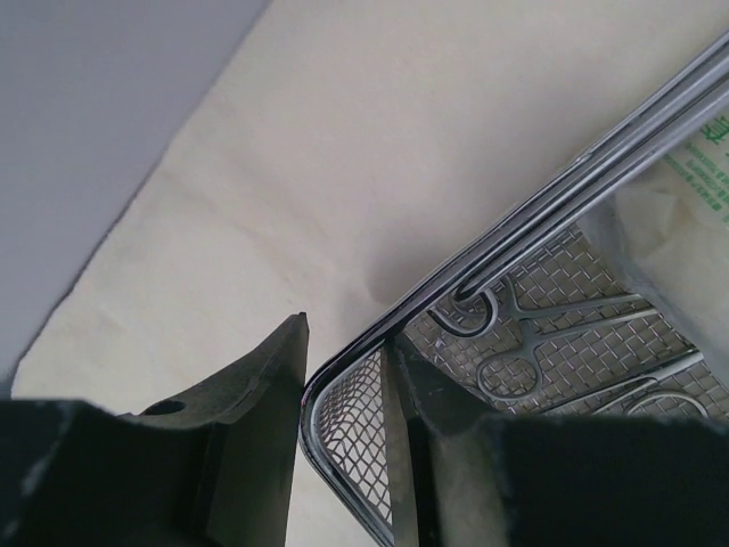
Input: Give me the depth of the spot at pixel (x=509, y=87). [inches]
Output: The camera is 6.3 in from the spot at pixel (x=509, y=87).
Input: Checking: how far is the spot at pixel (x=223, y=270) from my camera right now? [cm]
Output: Maybe 23.0 cm.
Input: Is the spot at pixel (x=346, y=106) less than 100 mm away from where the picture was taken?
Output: no
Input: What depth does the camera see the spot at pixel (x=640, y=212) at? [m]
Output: Maybe 0.136 m.
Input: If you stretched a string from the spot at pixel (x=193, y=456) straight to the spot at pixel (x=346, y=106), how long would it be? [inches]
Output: Roughly 6.2 in.
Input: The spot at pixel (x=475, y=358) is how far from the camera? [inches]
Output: Somewhere near 7.2 in.
